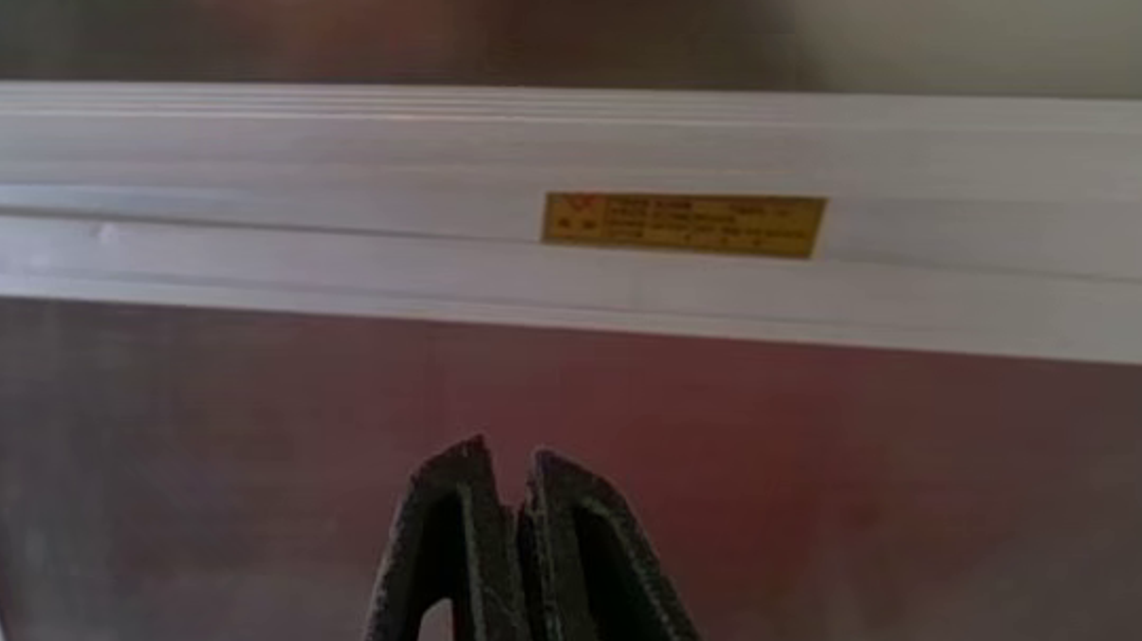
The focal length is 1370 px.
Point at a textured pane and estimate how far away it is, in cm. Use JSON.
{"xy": [975, 538], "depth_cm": 54.3}
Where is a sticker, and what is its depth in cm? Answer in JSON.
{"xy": [722, 225], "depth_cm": 44.3}
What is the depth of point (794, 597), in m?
0.579
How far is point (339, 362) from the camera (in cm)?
50.9
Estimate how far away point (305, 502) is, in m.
0.565
